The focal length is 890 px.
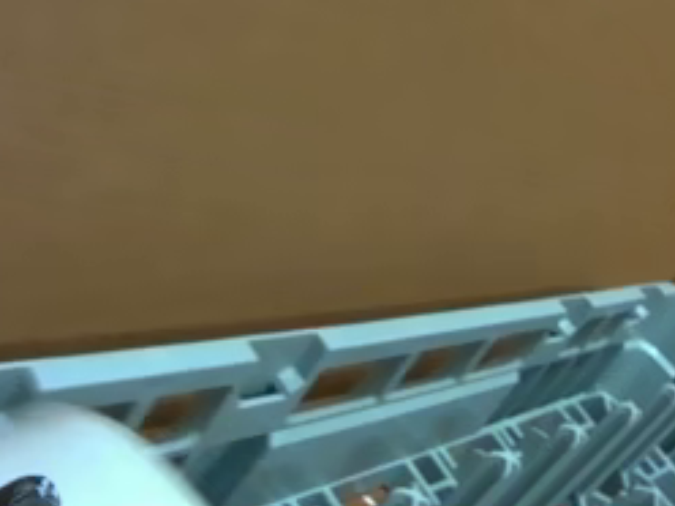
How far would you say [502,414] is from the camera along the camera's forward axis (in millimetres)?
447

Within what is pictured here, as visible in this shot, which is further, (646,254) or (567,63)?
(646,254)

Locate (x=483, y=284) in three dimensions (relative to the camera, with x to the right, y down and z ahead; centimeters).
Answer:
(7.6, 1.6, 45.3)

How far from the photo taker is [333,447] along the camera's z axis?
33.1cm

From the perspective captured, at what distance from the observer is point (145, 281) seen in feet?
1.01

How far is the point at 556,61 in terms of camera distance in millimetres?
338

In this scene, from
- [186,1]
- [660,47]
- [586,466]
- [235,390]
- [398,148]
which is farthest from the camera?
[586,466]

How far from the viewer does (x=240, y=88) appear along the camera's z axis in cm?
26.3

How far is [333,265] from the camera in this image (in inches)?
14.28

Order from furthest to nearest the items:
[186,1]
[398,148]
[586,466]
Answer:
1. [586,466]
2. [398,148]
3. [186,1]

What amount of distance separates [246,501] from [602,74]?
22.1 cm

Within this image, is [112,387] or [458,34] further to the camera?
[458,34]

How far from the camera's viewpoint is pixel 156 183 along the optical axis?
0.28 metres

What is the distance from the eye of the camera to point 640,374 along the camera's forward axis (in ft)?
1.69

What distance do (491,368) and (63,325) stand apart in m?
0.18

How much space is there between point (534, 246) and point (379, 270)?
0.361 ft

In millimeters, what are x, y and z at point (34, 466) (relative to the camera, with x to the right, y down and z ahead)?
(-65, 47, 209)

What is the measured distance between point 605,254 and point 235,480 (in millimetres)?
306

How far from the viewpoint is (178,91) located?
0.25 m

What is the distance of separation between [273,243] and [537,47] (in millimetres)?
122

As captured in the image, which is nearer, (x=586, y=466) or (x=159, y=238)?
(x=159, y=238)

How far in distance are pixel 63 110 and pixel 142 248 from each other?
0.07 meters

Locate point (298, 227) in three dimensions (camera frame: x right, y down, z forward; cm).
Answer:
(-1.3, -1.0, 33.1)
